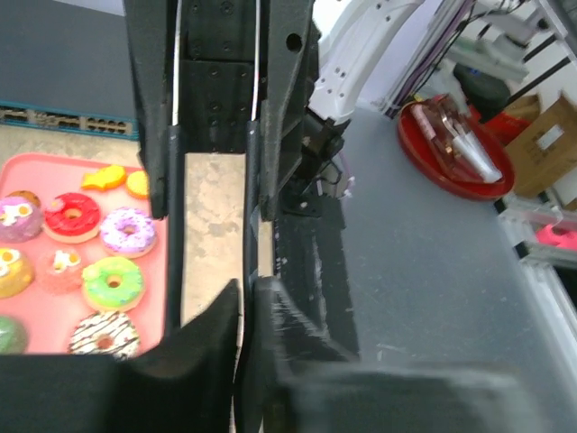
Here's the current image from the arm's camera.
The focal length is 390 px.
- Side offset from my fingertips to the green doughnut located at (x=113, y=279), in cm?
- left by 18.1 centimetres
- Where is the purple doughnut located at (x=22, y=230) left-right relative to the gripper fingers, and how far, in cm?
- left by 28.5 centimetres
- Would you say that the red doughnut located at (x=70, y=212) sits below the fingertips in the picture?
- no
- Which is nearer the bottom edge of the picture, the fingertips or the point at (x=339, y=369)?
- the point at (x=339, y=369)
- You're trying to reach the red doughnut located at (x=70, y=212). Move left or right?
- left
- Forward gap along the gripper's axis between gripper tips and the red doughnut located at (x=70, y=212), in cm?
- 24.9 centimetres
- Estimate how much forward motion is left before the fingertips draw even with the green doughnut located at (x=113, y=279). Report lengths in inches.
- 6.8 inches
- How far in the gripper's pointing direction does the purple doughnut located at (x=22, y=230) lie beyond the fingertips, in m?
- 0.212 metres
